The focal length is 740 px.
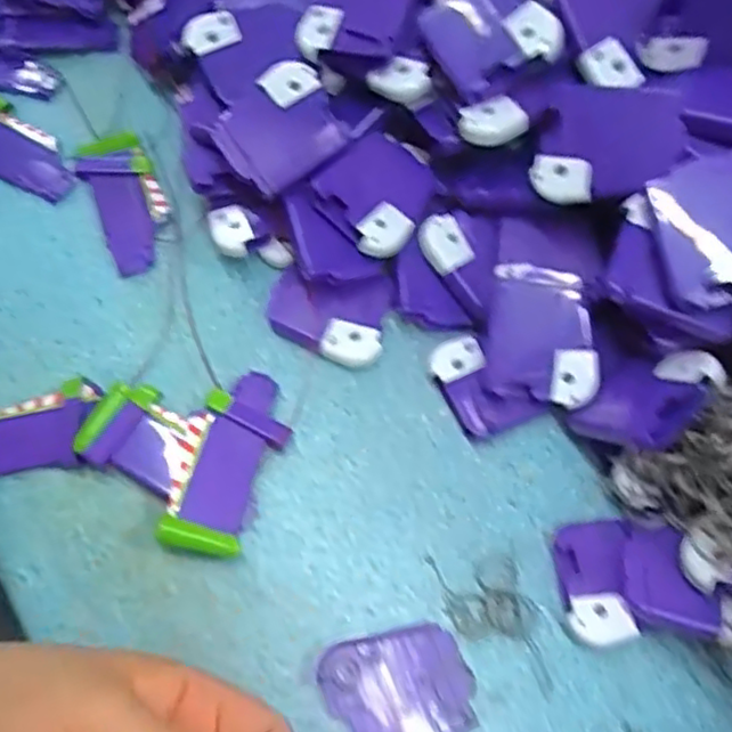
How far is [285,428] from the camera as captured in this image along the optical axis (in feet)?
1.184

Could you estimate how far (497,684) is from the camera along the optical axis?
318 millimetres

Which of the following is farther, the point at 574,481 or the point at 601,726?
the point at 574,481

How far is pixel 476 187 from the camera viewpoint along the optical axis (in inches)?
14.82

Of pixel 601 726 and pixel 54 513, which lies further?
pixel 54 513

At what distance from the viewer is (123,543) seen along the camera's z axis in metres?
0.345

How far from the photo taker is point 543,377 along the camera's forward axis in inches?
13.74

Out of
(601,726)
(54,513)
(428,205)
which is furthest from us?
(428,205)

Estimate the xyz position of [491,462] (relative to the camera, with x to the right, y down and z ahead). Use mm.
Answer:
(62, 47, 362)

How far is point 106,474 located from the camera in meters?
0.354

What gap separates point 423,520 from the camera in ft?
1.153

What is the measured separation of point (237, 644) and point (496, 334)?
186 mm

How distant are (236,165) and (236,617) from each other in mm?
214

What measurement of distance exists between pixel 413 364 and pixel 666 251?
13.1cm

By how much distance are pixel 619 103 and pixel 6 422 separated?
0.328 m

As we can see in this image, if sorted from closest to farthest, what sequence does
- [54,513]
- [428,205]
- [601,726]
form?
[601,726] < [54,513] < [428,205]

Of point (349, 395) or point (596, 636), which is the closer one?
point (596, 636)

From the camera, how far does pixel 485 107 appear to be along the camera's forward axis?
1.144 ft

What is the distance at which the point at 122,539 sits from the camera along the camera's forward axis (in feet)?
1.132

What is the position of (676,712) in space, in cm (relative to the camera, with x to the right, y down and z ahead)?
(13.2, 14.7, 31.5)

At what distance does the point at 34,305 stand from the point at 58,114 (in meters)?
0.132

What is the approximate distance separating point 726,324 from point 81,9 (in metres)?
0.416

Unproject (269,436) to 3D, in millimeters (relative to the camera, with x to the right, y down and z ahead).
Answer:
(-47, 34, 359)
